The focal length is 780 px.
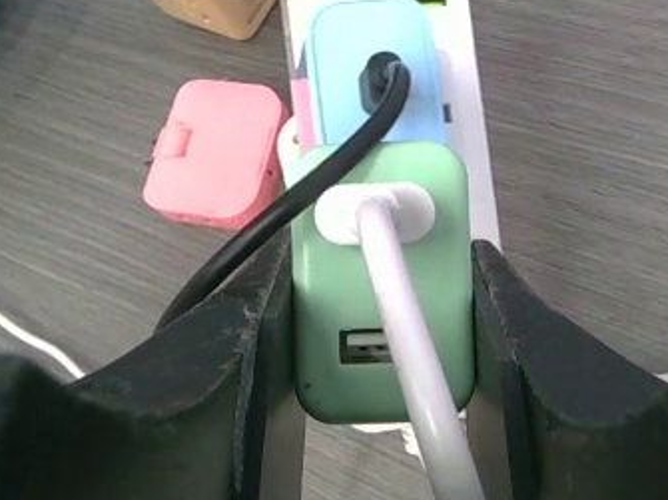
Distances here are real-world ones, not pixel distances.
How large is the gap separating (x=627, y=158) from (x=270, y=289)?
0.22 metres

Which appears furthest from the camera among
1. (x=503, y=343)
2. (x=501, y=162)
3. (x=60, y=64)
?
(x=60, y=64)

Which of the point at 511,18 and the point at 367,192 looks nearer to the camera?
the point at 367,192

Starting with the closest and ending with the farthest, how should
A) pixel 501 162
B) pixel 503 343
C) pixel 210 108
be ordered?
pixel 503 343
pixel 501 162
pixel 210 108

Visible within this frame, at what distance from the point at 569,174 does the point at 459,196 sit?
7.76 inches

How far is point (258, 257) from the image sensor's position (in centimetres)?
13.2

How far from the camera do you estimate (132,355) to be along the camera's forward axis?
0.09m

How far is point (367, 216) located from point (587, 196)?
20.8cm

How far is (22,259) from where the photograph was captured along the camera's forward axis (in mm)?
392

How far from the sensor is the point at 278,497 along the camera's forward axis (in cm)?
11.0

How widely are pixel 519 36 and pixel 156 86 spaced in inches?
7.26

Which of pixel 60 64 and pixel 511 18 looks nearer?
pixel 511 18

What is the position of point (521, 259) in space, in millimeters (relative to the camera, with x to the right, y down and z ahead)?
(72, 4, 298)

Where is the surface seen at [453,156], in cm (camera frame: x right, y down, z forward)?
(1.9, -1.5, 12.0)

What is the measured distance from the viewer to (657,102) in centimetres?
29.6

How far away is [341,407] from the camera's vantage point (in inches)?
4.61

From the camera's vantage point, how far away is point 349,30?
15.2cm

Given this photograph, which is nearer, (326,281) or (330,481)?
(326,281)

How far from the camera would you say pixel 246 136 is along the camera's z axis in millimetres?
343

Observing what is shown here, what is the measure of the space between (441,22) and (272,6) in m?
0.20

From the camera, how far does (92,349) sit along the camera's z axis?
1.179 feet

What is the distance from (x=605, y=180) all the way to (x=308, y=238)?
0.688ft

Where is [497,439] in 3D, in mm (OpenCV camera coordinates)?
(21, 24, 99)
